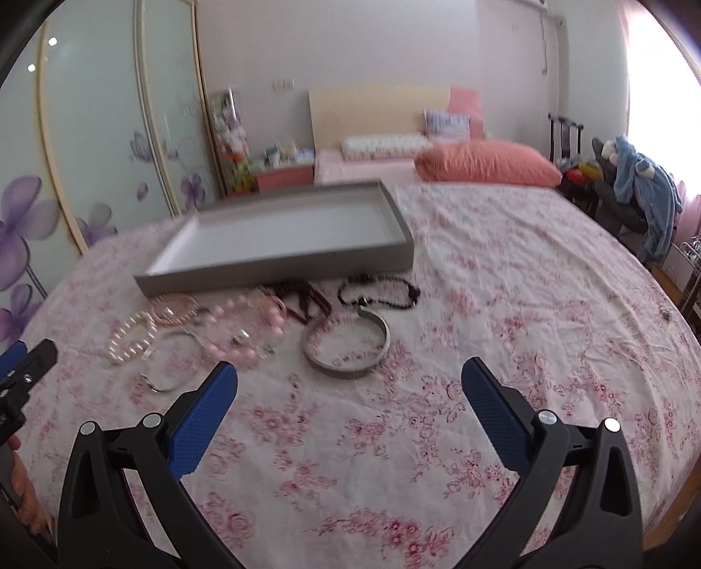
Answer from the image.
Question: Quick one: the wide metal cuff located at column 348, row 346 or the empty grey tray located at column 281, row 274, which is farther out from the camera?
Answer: the empty grey tray

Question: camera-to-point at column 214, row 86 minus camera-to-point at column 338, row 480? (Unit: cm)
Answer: ~148.4 centimetres

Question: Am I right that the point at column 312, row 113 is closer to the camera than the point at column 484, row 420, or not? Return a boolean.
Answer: false

